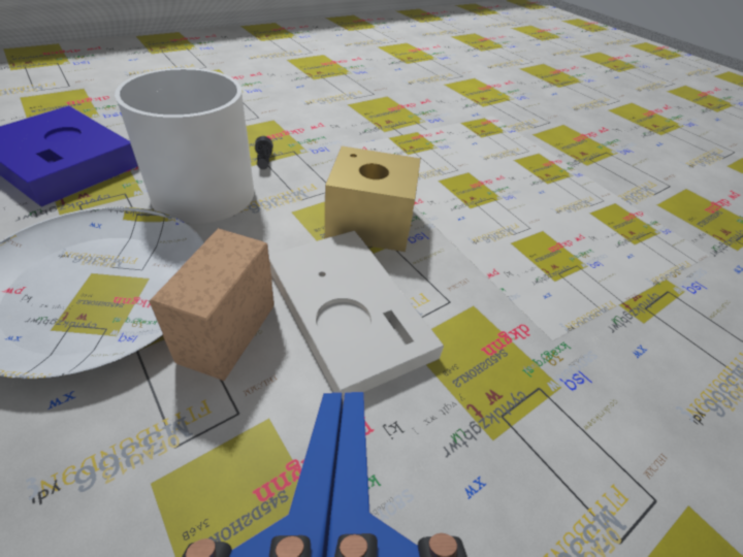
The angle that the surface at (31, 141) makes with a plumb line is 90°.
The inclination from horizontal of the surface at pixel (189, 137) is 90°.
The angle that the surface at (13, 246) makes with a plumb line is 57°.
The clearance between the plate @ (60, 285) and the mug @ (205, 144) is 1 cm.
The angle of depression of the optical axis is 45°.
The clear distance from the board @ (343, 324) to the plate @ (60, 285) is 4 cm.
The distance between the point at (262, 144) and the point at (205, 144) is 12 cm.
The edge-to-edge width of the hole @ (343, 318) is 4 cm.
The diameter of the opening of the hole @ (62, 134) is 3 cm.
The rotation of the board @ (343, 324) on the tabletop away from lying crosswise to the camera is 61°.
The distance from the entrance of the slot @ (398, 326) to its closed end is 1 cm.
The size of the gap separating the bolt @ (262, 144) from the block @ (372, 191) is 8 cm.
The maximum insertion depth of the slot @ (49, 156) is 1 cm.
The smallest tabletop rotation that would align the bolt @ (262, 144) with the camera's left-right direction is 82°.
